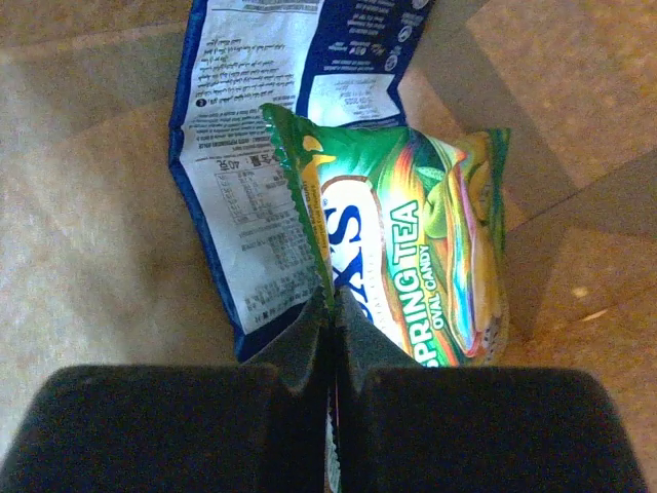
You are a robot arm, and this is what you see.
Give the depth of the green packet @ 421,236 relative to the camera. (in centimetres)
14.7
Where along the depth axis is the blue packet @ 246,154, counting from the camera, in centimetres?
16.4
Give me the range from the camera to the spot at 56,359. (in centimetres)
13.0
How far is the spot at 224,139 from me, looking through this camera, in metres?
0.164
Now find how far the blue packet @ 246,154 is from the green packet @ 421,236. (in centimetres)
7.7
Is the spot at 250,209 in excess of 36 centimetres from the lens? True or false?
False
